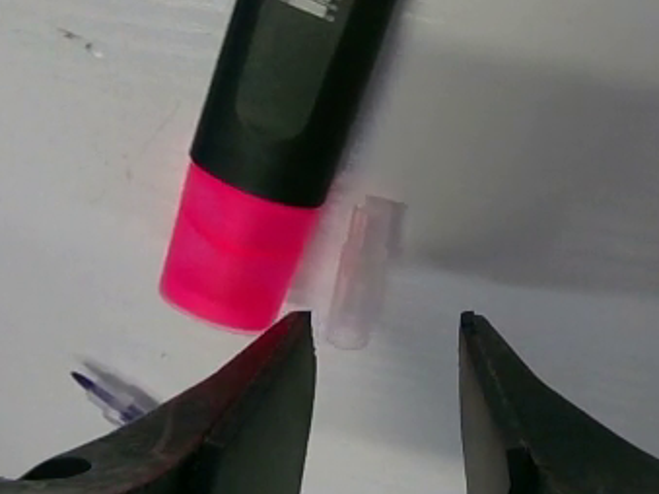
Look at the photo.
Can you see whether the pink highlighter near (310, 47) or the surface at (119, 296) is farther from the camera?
the surface at (119, 296)
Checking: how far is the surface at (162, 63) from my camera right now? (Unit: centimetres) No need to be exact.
roughly 15 centimetres
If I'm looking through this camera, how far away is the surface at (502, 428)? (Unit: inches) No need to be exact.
roughly 3 inches
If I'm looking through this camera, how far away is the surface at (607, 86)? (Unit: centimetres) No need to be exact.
roughly 13 centimetres
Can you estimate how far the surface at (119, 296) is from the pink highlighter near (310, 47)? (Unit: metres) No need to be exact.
roughly 0.08 metres
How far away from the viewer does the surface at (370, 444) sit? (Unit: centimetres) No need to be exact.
roughly 19 centimetres
